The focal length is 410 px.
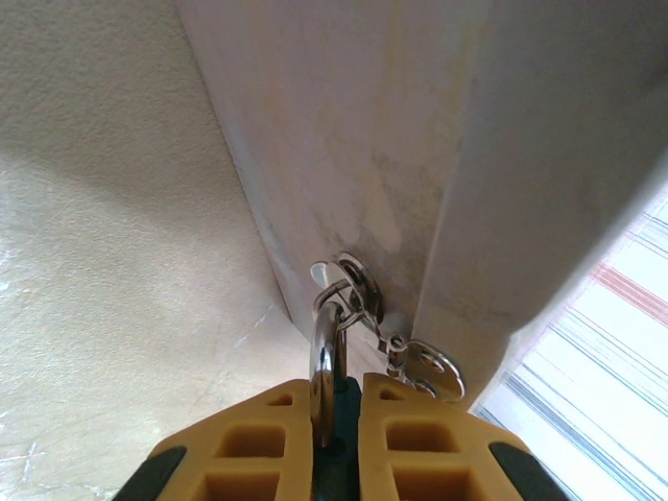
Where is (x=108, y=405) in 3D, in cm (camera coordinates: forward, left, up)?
(14.2, 7.8, -5.6)

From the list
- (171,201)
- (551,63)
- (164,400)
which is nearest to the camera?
(551,63)

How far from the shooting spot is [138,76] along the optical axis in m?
0.08

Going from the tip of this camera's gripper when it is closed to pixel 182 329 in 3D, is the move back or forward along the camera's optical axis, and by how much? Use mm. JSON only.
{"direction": "forward", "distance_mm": 50}

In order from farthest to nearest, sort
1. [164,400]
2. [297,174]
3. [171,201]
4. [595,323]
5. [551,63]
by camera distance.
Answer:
[595,323], [164,400], [171,201], [297,174], [551,63]

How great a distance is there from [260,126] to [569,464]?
28.22 inches

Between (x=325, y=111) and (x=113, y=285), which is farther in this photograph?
(x=113, y=285)

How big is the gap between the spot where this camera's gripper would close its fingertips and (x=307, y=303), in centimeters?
5.6

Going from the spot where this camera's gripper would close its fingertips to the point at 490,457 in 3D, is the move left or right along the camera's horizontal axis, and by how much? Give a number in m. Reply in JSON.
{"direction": "right", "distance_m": 0.023}

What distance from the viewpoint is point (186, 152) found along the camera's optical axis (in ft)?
0.33

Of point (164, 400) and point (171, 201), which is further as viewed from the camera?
point (164, 400)

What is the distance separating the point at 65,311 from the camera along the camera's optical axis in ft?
0.35

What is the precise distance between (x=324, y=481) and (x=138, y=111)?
8.2cm

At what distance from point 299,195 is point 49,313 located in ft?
0.23

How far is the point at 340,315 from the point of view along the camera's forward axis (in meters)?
0.09

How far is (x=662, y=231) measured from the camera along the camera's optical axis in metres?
0.63

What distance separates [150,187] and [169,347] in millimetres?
69

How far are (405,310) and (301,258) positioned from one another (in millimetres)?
46

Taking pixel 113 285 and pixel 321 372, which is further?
pixel 113 285

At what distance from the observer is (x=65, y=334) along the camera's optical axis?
0.363ft

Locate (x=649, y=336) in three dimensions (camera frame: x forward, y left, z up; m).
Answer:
(0.601, -0.478, -0.132)

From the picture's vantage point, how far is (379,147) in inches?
2.36

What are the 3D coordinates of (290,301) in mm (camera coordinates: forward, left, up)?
(167, 16, -22)

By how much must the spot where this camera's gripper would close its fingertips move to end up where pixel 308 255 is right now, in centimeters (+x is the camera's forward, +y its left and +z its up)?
(1.8, 0.7, 3.2)

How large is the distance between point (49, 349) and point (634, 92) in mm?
134

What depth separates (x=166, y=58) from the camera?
0.09 meters

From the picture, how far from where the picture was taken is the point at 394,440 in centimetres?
7.2
